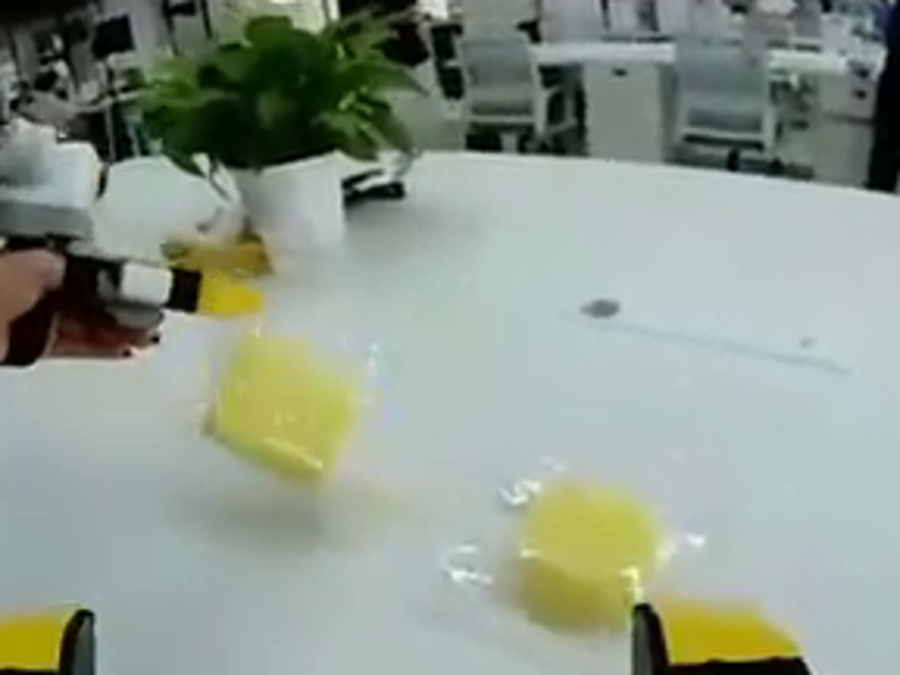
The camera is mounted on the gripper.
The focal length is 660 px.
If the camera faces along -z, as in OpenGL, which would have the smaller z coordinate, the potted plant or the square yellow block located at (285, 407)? the potted plant
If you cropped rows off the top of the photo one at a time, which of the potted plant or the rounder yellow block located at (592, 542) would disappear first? the potted plant
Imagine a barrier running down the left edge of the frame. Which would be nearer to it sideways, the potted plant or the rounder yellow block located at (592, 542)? the potted plant
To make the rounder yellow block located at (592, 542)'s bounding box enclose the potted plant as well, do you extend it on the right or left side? left
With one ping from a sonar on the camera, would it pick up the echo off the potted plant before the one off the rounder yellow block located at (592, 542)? no
